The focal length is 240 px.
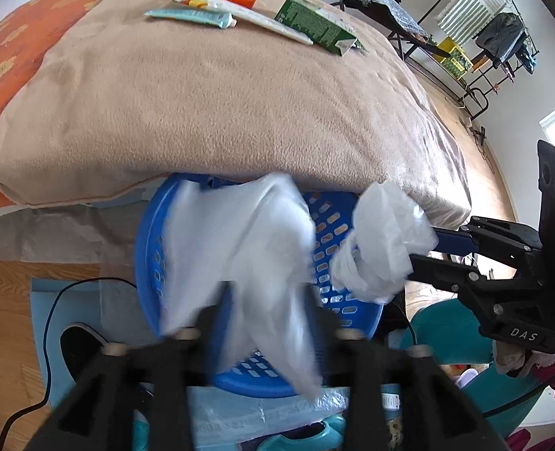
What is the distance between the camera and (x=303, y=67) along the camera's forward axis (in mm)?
219

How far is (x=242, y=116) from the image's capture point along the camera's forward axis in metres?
0.169

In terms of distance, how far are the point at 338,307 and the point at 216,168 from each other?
221mm

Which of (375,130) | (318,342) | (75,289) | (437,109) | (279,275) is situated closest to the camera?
(318,342)

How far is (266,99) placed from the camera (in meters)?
0.184

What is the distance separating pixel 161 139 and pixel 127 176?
1.49 inches

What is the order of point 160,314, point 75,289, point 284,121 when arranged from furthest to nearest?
point 75,289, point 284,121, point 160,314

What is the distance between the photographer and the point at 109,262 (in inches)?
13.96

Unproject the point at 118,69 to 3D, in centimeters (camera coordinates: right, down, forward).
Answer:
(-13.3, -13.4, 13.6)

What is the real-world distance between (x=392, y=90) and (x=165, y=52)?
0.323m

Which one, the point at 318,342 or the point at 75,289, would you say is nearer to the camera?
the point at 318,342

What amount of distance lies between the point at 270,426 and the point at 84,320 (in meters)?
0.415

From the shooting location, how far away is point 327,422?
39.9cm

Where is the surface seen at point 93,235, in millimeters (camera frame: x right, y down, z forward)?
(-345, 17, 351)

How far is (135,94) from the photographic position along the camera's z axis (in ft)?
0.453

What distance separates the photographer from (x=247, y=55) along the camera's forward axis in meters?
0.193

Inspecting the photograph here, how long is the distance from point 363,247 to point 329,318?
0.195ft

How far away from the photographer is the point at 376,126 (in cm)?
23.8

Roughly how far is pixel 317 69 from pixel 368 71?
0.414 feet

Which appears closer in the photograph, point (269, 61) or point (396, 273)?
point (396, 273)

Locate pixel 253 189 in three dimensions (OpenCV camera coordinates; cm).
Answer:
(-1.5, -2.3, 14.8)

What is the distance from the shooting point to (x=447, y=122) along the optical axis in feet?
4.458

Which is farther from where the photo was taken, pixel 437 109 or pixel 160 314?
pixel 437 109
